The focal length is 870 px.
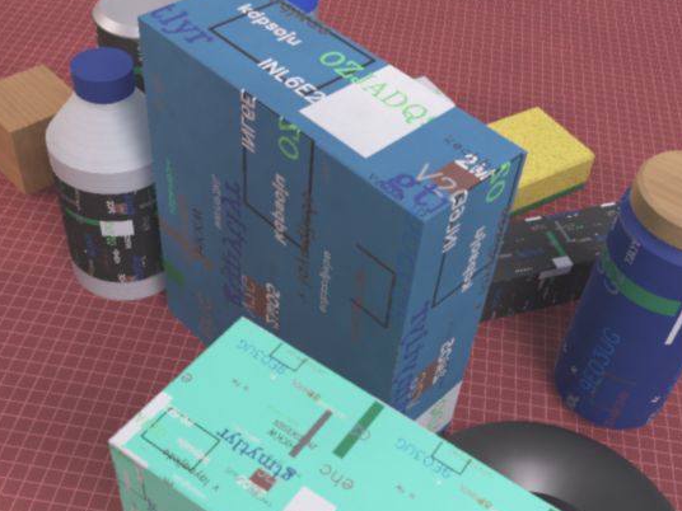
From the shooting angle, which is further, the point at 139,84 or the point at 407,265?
the point at 139,84

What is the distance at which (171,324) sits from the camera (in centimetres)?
50.1

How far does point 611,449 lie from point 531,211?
0.647 ft

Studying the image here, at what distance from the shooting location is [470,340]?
1.329 ft

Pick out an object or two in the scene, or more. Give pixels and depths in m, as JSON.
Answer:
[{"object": "block", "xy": [19, 123], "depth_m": 0.535}, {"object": "box", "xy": [321, 195], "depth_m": 0.334}, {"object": "jar", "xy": [657, 286], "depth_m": 0.388}, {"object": "bottle", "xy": [107, 178], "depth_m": 0.445}]

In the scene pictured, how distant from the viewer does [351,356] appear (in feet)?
1.238

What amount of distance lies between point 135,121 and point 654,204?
0.832 ft

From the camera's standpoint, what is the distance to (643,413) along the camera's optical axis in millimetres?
456

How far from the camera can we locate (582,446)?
44.4 cm

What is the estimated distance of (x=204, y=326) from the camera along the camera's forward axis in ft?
1.575

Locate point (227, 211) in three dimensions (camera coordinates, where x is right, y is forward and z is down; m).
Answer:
(-0.051, 0.397, -0.020)

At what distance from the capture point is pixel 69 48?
682mm

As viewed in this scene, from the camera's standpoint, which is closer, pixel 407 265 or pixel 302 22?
pixel 407 265

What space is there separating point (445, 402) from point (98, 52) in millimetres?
245

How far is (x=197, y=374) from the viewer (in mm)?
252

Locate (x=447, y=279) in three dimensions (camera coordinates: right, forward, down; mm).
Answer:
(42, 341, 9)

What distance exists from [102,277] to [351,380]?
183 millimetres

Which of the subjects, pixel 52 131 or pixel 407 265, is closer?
pixel 407 265
